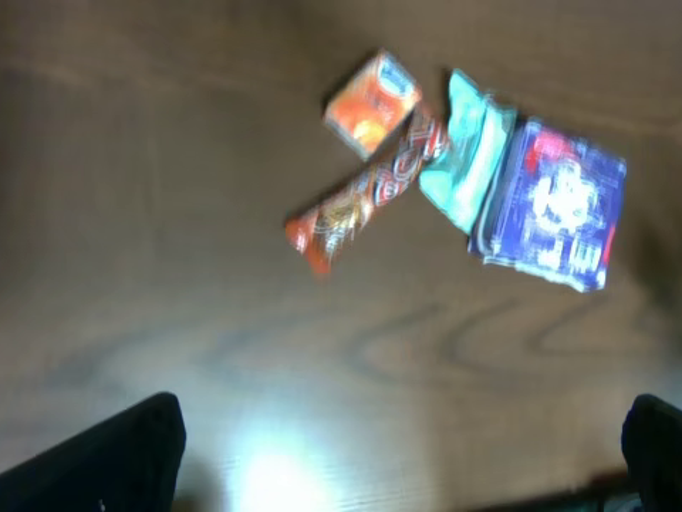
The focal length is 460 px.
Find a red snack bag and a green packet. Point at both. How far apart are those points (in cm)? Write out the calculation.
Red snack bag: at (321, 229), depth ≈ 38.6 cm
Green packet: at (453, 179), depth ≈ 41.0 cm
Difference in the image plane ≈ 12.2 cm
Depth difference = 41.0 - 38.6 = 2.4 cm
Total distance = √(difference in the image plane² + depth difference²) = √(12.2² + 2.4²) = 12.4 cm
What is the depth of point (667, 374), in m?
0.524
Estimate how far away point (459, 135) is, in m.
0.414
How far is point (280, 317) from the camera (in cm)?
38.8
